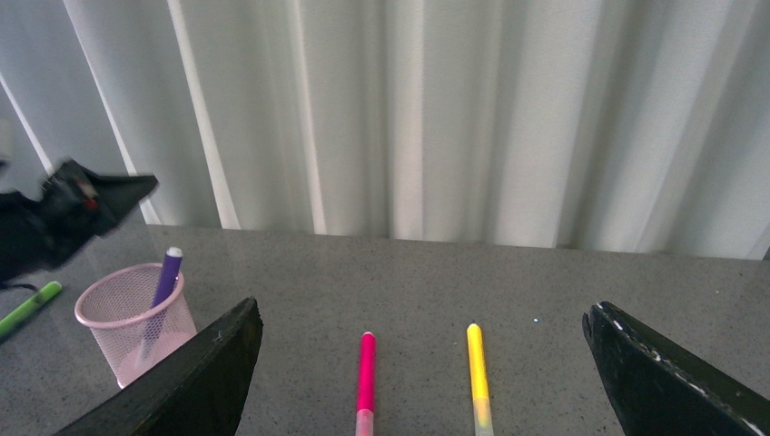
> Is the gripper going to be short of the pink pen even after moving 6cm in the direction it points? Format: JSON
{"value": true}
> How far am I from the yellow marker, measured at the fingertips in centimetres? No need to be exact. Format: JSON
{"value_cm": 30}
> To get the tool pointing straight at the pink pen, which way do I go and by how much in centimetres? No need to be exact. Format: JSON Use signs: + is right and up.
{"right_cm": -3, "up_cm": -25}
